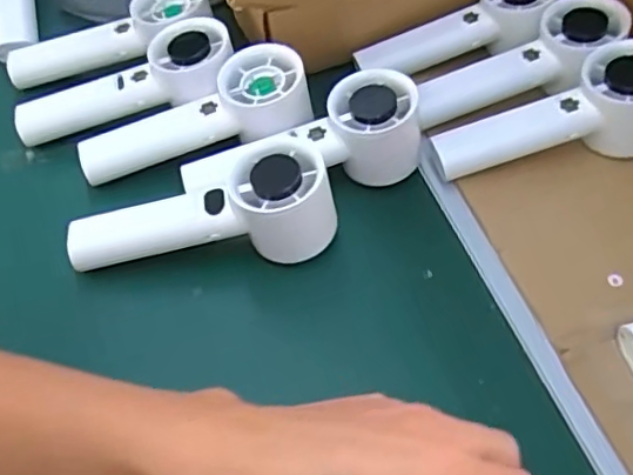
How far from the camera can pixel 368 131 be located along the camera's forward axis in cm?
41.3

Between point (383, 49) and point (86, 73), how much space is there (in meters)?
0.223

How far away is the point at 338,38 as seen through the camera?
1.621 feet

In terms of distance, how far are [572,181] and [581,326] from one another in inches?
4.02

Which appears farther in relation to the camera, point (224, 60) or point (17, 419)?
point (224, 60)

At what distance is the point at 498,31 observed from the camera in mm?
488

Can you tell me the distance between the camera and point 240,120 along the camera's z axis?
1.434 ft

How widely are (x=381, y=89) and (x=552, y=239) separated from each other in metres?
0.141

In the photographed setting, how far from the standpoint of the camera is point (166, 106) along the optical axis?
45.6cm

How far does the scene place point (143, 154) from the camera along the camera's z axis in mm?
450

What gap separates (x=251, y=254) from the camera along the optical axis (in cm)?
43.1

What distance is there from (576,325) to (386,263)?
0.401 feet

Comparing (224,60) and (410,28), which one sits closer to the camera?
(224,60)

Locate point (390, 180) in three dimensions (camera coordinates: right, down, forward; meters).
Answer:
(0.049, -0.038, 0.445)

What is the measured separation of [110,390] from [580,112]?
327mm

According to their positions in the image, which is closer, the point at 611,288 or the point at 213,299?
the point at 611,288

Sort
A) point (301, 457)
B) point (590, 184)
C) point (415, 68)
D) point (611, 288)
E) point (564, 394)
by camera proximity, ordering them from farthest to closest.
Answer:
point (415, 68)
point (590, 184)
point (611, 288)
point (564, 394)
point (301, 457)

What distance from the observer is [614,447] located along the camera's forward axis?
341 mm

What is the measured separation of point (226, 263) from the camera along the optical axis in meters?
0.431

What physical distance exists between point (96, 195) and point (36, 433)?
0.683ft

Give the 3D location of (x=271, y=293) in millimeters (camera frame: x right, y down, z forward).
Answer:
(-30, 37, 444)

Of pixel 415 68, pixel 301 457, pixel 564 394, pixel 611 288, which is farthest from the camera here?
pixel 415 68

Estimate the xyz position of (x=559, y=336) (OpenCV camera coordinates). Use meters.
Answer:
(0.137, 0.056, 0.380)
